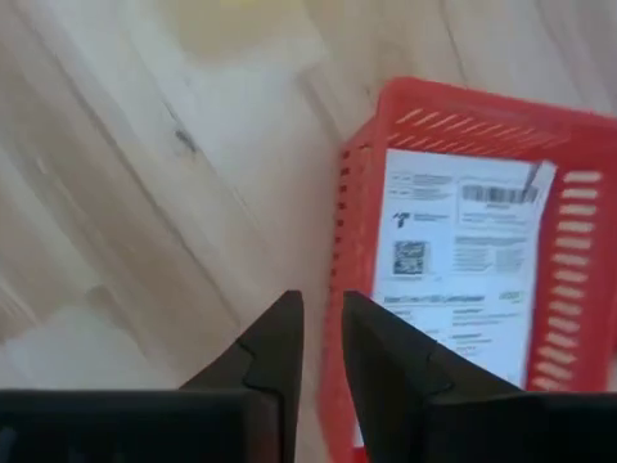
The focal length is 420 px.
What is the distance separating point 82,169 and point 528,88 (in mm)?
213

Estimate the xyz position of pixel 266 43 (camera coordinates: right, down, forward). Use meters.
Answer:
(-0.017, -0.078, 0.172)

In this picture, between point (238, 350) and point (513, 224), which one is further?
point (513, 224)

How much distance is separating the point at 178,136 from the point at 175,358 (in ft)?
0.294

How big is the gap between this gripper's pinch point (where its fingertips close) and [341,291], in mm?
58

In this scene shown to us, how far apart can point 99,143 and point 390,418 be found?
0.458 ft

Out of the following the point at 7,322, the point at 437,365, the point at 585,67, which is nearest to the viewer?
the point at 437,365

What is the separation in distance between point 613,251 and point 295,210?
128 millimetres

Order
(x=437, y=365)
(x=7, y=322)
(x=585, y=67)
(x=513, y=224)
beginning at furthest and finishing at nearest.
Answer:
(x=585, y=67)
(x=513, y=224)
(x=7, y=322)
(x=437, y=365)

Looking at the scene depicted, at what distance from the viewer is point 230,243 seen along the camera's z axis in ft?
0.566

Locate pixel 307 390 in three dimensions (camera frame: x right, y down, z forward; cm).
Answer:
(-0.1, 7.2, 18.8)

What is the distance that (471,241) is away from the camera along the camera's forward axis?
6.68 inches

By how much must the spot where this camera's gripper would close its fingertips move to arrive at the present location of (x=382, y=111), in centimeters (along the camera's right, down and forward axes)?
(1.9, -5.6, 2.2)

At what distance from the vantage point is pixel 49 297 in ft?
0.496

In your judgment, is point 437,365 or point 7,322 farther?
point 7,322

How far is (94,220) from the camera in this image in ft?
0.508

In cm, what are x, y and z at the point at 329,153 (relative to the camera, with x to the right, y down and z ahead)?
(0.9, -3.4, 18.4)

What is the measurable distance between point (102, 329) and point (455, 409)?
146 mm

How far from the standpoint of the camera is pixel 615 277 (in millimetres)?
171

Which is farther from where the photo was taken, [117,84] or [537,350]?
[537,350]

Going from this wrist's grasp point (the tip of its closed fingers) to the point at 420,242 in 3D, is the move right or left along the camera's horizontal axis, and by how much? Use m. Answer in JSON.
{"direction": "right", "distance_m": 0.039}

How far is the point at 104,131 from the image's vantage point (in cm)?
15.4

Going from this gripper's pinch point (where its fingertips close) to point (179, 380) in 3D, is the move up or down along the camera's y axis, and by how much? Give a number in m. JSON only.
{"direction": "down", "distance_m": 0.043}

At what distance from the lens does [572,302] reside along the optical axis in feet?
0.595

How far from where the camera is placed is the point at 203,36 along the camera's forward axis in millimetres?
163

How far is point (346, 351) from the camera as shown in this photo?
10.0 cm

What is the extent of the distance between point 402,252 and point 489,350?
6.0 centimetres
